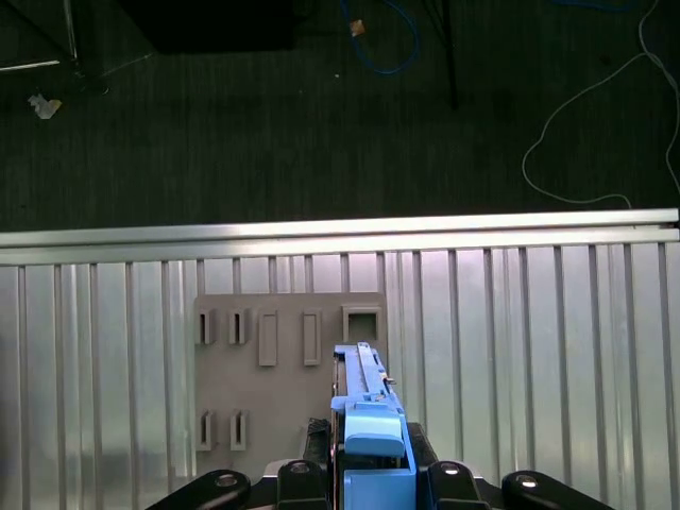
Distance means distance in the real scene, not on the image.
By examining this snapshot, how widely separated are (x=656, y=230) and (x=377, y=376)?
46.5 centimetres

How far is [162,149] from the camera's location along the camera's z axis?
1.26m

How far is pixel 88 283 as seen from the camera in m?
0.46

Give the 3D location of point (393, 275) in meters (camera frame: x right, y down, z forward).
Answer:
(0.059, 0.017, 0.465)

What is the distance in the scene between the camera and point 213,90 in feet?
4.17

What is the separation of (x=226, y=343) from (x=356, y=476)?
363 millimetres

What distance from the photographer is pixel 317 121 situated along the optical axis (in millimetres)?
1277

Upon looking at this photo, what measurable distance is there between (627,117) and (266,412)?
144.3 centimetres

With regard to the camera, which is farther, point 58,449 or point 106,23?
point 106,23

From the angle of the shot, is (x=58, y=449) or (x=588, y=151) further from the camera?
(x=588, y=151)

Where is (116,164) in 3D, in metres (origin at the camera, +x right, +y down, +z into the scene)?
(-0.678, -0.291, 1.262)

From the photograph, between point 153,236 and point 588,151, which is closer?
point 153,236

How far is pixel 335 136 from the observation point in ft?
4.19

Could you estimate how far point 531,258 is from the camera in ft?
1.54

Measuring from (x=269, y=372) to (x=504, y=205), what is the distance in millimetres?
1059

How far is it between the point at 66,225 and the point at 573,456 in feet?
4.54

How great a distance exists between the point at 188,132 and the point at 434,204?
0.78 m

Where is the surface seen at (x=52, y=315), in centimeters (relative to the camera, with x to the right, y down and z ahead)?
(-31.6, 6.0, 45.7)

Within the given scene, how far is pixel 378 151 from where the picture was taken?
127.9 cm

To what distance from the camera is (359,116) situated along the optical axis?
4.201 ft

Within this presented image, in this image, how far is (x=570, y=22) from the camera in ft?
4.30
